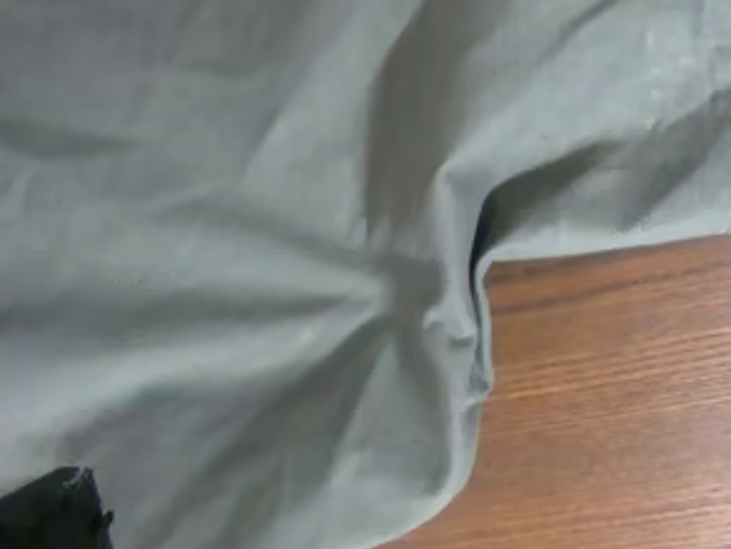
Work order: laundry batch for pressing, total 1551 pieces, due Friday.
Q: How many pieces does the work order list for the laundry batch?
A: The work order lists 1551 pieces.
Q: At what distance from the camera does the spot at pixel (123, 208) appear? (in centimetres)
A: roughly 27.0 centimetres
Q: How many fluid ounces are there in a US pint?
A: 16 fluid ounces
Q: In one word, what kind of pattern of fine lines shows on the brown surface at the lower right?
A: Woodgrain
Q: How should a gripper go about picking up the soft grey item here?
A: Pinch a raised fold and lift gently
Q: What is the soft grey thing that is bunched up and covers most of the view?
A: A piece of grey fabric
